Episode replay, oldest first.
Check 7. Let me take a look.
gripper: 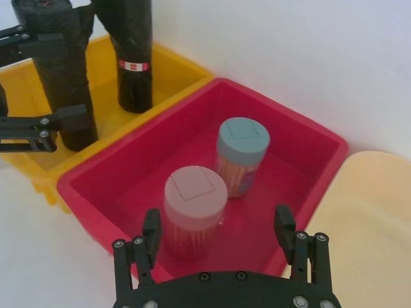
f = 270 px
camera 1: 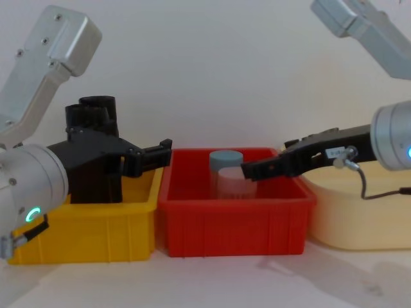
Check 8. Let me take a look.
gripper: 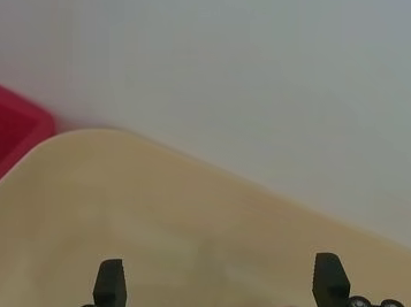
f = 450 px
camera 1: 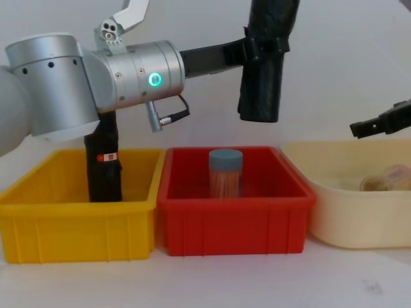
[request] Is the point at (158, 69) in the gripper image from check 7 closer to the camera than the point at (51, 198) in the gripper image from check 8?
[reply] no
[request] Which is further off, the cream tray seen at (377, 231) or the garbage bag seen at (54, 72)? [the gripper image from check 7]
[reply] the cream tray
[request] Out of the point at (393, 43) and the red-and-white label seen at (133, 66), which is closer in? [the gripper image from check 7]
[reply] the point at (393, 43)
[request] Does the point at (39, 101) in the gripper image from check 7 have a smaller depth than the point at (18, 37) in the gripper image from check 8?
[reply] no
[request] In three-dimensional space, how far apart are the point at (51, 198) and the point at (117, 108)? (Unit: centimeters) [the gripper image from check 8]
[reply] roughly 7.3 cm
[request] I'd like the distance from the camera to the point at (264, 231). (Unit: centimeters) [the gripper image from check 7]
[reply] roughly 28.2 cm
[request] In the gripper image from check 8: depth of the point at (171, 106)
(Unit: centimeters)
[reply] roughly 26.8 cm
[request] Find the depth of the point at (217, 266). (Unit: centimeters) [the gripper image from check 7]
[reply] roughly 25.5 cm
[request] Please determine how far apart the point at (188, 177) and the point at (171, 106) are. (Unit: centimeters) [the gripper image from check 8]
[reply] roughly 4.6 cm
